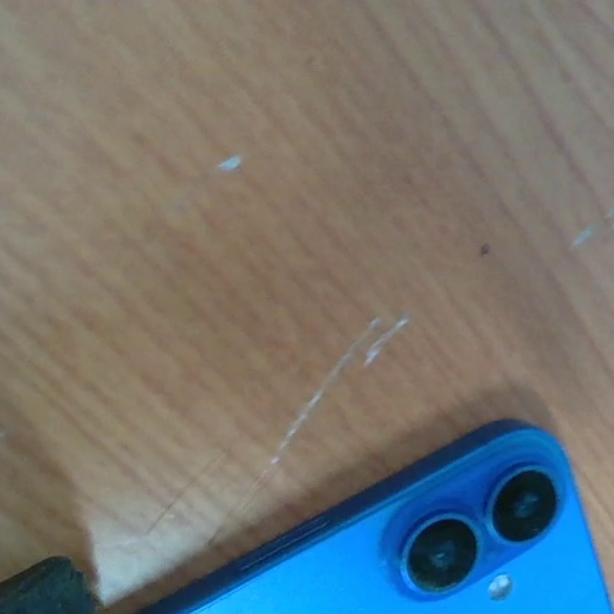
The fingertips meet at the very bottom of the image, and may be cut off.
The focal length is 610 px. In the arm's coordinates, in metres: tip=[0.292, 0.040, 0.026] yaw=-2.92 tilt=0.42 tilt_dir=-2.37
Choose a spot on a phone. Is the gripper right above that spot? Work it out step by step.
Phone: at (436, 610)
Spot straight below the gripper: (350, 561)
Offset right in the image ≈ 0.016 m
Offset up in the image ≈ -0.014 m
Image right, in the arm's axes = (cos(yaw), sin(yaw)) = (cos(-2.92), sin(-2.92)) = (-0.976, -0.220)
Image up, in the arm's axes = (-sin(yaw), cos(yaw)) = (0.220, -0.976)
Move = offset right × image right + offset up × image up = 0.016 × (-0.976, -0.220) + (-0.014) × (0.220, -0.976) = (-0.019, 0.010) m
Goal = tip + move = (0.292, 0.040) + (-0.019, 0.010) = (0.273, 0.050) m
Distance to move = √((-0.019)² + 0.010²) = 0.021 m
Lined up (within 0.02 m)? 0.021 ≥ 0.02, so no
